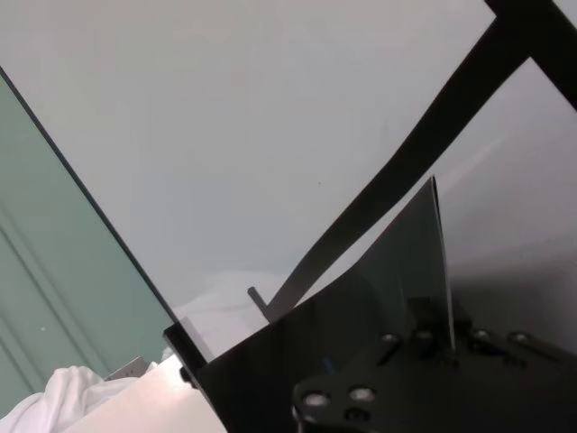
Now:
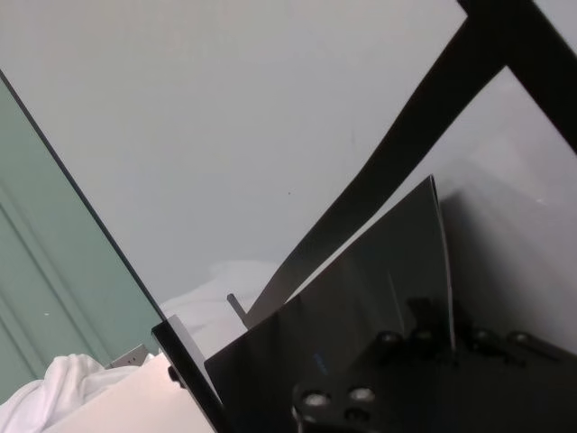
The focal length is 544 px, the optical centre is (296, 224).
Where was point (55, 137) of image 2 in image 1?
[70, 146]
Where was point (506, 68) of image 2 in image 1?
[529, 59]
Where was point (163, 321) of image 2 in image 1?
[175, 323]
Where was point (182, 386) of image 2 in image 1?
[194, 387]
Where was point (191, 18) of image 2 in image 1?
[229, 26]
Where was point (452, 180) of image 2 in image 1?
[478, 162]
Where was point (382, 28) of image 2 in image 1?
[416, 29]
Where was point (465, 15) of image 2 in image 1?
[494, 16]
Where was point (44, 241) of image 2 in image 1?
[40, 255]
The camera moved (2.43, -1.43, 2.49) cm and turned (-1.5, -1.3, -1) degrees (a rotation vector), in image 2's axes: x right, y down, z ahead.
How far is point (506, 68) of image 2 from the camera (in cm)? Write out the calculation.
In image 1: (529, 59)
Lens distortion: small
Corrected for the turn = (529, 59) rotated by (1.5, 1.3, 1) degrees = (549, 46)
Parallax in x = 549 - 506 = 43 px
Pixels from centre = 549 - 296 = 253 px
Depth = (focal length · move right - pixels from centre · move ahead) / parallax = (544 · 2.43 - 253 · 2.49) / 43 = (1321.92 - 629.97) / 43 = 691.95 / 43 = 16.1 cm
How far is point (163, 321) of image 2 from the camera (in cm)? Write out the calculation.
In image 1: (175, 323)
Lens distortion: small
Corrected for the turn = (175, 323) rotated by (1.5, 1.3, 1) degrees = (187, 306)
Parallax in x = 187 - 163 = 24 px
Pixels from centre = 187 - 296 = -109 px
Depth = (focal length · move right - pixels from centre · move ahead) / parallax = (544 · 2.43 - (-109) · 2.49) / 24 = (1321.92 - (-271.41)) / 24 = 1593.33 / 24 = 66.4 cm
